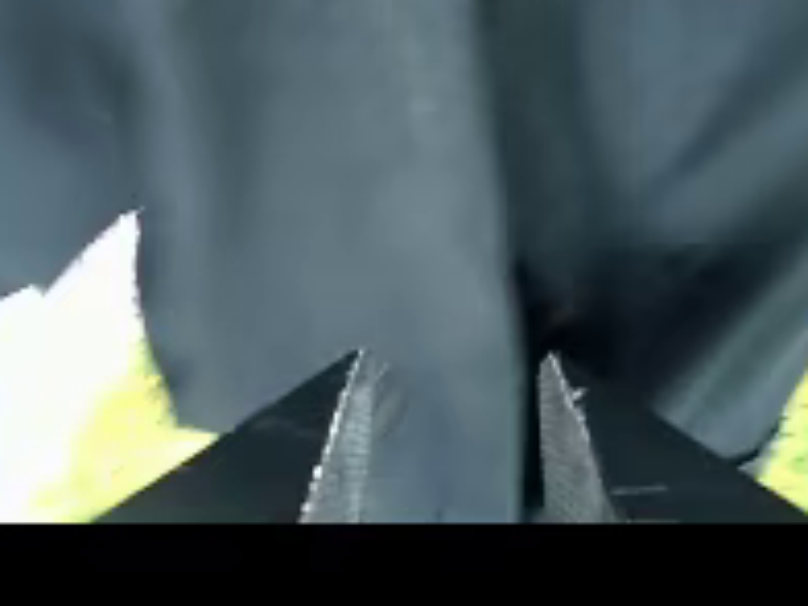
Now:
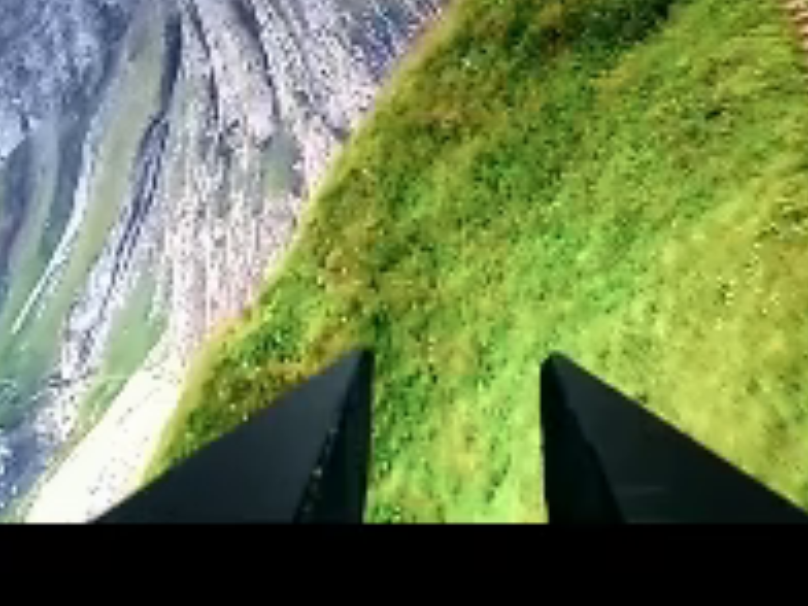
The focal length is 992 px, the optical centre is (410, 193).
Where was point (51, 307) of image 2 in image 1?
out of view
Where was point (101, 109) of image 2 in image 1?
out of view
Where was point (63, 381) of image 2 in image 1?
out of view
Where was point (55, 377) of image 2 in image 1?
out of view
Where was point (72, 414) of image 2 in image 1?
out of view
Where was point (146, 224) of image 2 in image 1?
out of view
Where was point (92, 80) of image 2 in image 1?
out of view
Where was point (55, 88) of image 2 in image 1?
out of view
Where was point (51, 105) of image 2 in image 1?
out of view
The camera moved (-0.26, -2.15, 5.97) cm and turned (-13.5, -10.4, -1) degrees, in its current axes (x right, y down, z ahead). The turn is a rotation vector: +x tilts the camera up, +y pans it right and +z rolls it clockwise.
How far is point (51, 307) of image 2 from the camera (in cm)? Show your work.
Match in image 1: out of view, so can't triangulate
Depth by eye ≈ 52.3 cm
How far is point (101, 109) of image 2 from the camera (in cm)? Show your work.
Match in image 1: out of view, so can't triangulate
Depth by eye ≈ 58.8 cm
